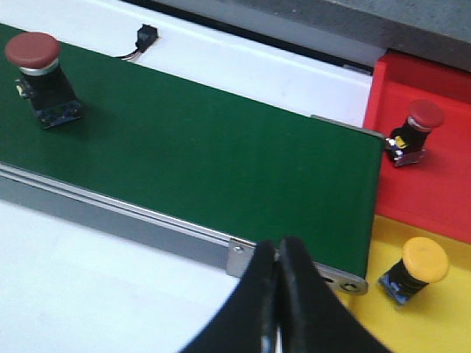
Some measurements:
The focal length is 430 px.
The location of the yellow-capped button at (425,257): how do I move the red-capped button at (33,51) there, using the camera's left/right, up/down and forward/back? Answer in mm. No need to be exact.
right 306, then down 162, then forward 8

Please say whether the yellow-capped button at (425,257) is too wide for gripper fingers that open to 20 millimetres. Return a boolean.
true

